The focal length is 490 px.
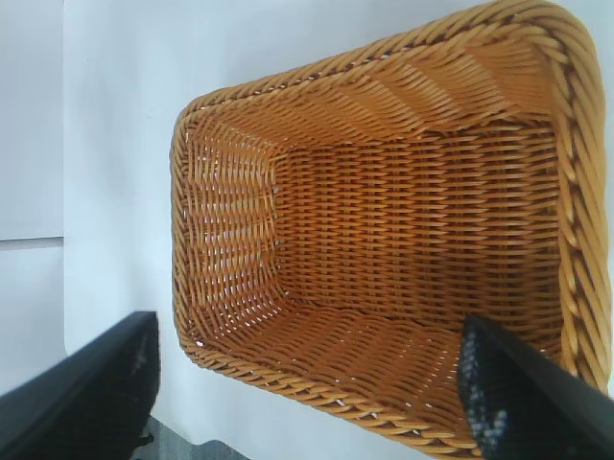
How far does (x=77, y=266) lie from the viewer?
0.654 metres

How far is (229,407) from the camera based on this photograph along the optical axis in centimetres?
46.6

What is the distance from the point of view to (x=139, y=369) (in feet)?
0.351

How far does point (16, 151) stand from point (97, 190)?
0.492 ft

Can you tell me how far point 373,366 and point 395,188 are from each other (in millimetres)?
113

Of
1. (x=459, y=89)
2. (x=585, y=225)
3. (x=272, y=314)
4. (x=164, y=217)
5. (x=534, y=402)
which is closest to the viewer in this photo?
(x=534, y=402)

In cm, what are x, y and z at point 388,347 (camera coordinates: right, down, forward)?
(4.4, 7.6, 29.4)

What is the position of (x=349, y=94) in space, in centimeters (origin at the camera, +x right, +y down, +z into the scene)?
(2.0, -6.9, 26.8)

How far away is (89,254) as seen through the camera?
2.065 feet

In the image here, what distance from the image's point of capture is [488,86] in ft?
0.801

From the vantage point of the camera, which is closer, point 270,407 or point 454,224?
point 454,224

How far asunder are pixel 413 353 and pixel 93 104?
1.679 feet

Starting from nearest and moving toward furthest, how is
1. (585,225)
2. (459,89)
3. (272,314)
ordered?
(585,225)
(459,89)
(272,314)

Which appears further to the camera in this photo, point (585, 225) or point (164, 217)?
point (164, 217)

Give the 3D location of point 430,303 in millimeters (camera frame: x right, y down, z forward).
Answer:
(73, 52, 306)

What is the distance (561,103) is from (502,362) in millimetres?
123

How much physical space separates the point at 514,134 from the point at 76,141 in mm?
564

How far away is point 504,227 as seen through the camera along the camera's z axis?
277 mm

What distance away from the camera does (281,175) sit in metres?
0.380

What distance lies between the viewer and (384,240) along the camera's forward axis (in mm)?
325

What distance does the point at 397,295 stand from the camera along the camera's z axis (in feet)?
1.046

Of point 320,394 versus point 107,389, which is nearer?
point 107,389

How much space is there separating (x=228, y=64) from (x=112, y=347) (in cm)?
37.4
